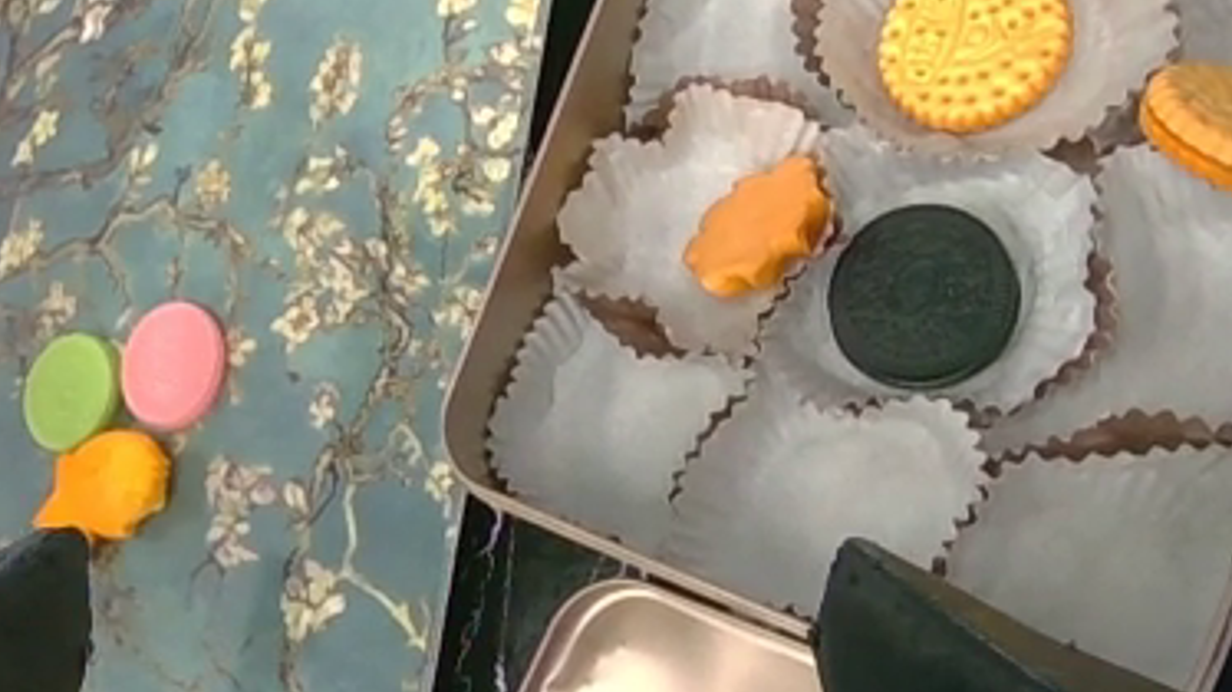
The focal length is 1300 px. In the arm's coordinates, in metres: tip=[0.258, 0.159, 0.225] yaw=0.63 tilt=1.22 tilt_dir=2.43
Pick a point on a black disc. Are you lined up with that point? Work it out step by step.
Black disc: pixel (920, 288)
Where the gripper would land if lowered straight down: (887, 683)
Offset right in the picture: about 0.021 m
Offset up in the picture: about 0.095 m
Picture right, in the arm's axes = (cos(yaw), sin(yaw)) = (cos(0.63), sin(0.63)) = (0.808, 0.589)
Picture up, in the arm's axes = (-sin(yaw), cos(yaw)) = (-0.589, 0.808)
Move = offset right * picture right + offset up * picture up = 0.021 * (0.808, 0.589) + 0.095 * (-0.589, 0.808) = (-0.039, 0.089) m
New position = tip + move = (0.258, 0.159) + (-0.039, 0.089) = (0.219, 0.248) m
Length of the move = sqrt((-0.039)^2 + 0.089^2) = 0.097 m
Lined up (within 0.02 m)? 0.097 >= 0.02, so no
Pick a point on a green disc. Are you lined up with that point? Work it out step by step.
Green disc: pixel (70, 387)
Where the gripper would land if lowered straight down: (887, 683)
Offset right in the picture: about -0.274 m
Offset up in the picture: about 0.115 m
Picture right, in the arm's axes = (cos(yaw), sin(yaw)) = (cos(0.63), sin(0.63)) = (0.808, 0.589)
Picture up, in the arm's axes = (-sin(yaw), cos(yaw)) = (-0.589, 0.808)
Move = offset right * picture right + offset up * picture up = -0.274 * (0.808, 0.589) + 0.115 * (-0.589, 0.808) = (-0.289, -0.068) m
New position = tip + move = (0.258, 0.159) + (-0.289, -0.068) = (-0.031, 0.091) m
Length of the move = sqrt((-0.289)^2 + (-0.068)^2) = 0.297 m
Lined up (within 0.02 m)? 0.297 >= 0.02, so no
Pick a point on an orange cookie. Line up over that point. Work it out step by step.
Orange cookie: pixel (980, 28)
Where the gripper would land if lowered straight down: (887, 683)
Offset right in the picture: about 0.043 m
Offset up in the picture: about 0.161 m
Picture right, in the arm's axes = (cos(yaw), sin(yaw)) = (cos(0.63), sin(0.63)) = (0.808, 0.589)
Picture up, in the arm's axes = (-sin(yaw), cos(yaw)) = (-0.589, 0.808)
Move = offset right * picture right + offset up * picture up = 0.043 * (0.808, 0.589) + 0.161 * (-0.589, 0.808) = (-0.060, 0.155) m
New position = tip + move = (0.258, 0.159) + (-0.060, 0.155) = (0.198, 0.314) m
Length of the move = sqrt((-0.060)^2 + 0.155^2) = 0.166 m
Lined up already (within 0.02 m)? 0.166 >= 0.02, so no
